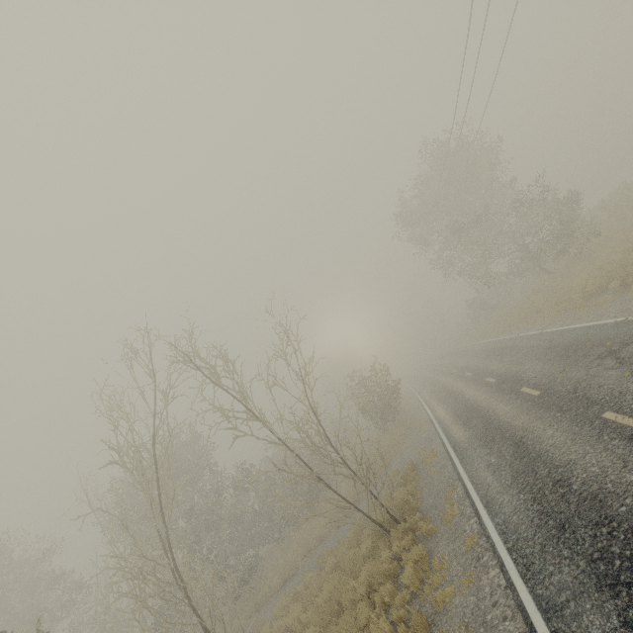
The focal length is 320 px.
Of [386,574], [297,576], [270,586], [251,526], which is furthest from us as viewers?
[251,526]

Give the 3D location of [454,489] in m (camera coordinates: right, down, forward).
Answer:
(4.50, 5.63, 10.32)

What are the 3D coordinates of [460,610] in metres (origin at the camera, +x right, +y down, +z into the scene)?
(2.86, 5.85, 6.29)

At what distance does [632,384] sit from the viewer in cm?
719

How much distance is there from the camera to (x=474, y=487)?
9242 mm

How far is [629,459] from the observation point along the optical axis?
5.62 meters

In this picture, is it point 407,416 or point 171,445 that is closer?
point 171,445

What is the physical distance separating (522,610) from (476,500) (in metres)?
3.59

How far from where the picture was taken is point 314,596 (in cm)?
1211

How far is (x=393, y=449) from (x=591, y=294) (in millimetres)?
14500

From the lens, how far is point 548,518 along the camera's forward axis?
607 centimetres

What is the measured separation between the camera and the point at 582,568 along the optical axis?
4.81 meters

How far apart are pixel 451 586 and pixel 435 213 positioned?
27.8 meters

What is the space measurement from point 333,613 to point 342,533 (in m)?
7.05

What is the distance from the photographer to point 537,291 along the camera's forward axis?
76.9 ft

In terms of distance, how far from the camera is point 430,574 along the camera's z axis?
772cm

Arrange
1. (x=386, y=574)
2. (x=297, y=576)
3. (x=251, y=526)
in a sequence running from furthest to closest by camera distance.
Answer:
1. (x=251, y=526)
2. (x=297, y=576)
3. (x=386, y=574)

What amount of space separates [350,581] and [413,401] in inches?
898

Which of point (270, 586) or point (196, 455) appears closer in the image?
point (270, 586)

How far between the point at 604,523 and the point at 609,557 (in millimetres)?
603

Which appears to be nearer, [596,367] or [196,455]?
[596,367]

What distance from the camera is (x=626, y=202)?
24.2m
